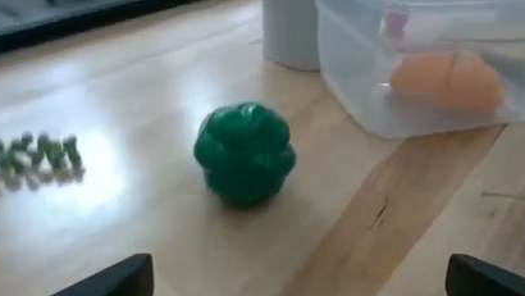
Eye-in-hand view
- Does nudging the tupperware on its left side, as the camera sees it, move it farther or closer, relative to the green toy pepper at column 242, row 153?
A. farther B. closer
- A
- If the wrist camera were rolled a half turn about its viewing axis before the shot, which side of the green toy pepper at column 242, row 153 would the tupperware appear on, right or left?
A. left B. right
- A
